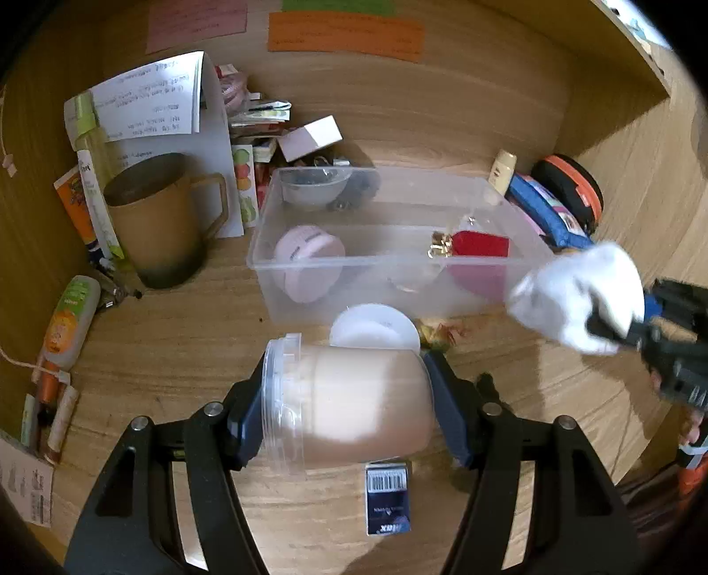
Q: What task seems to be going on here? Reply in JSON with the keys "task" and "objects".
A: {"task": "possibly wiping a jar with a cloth", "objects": ["jar", "white cloth"]}
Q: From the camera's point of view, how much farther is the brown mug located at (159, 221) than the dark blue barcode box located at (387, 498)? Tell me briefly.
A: 5.7 cm behind.
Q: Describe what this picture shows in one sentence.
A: A black gripper holds a jar sideways over a cluttered wooden desk with a clear plastic bin, a brown mug and other small items, while another gripper at the right holds a white cloth.
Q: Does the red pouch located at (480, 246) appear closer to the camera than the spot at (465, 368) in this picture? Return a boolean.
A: False
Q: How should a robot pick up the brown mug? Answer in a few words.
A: Grip the handle and keep it upright.
